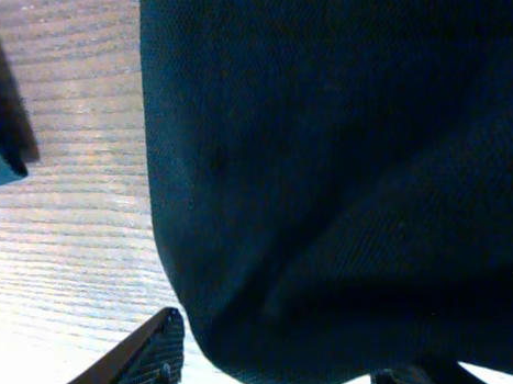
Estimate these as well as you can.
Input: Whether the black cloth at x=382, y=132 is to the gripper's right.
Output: Yep
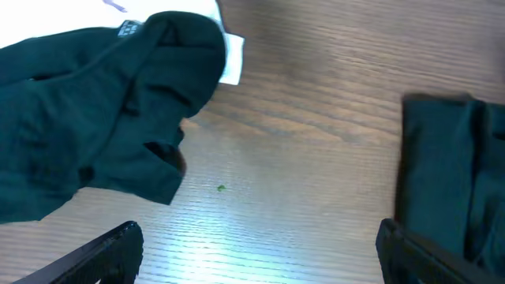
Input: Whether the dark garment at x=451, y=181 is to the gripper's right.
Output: Yep
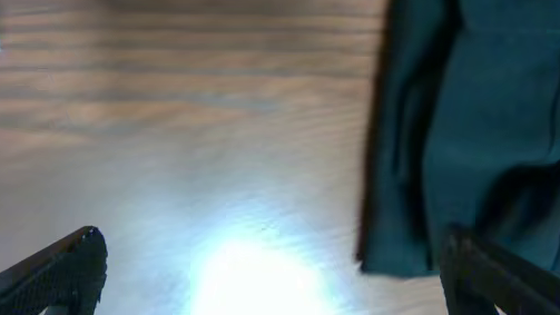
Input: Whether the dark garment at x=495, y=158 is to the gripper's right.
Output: Yep
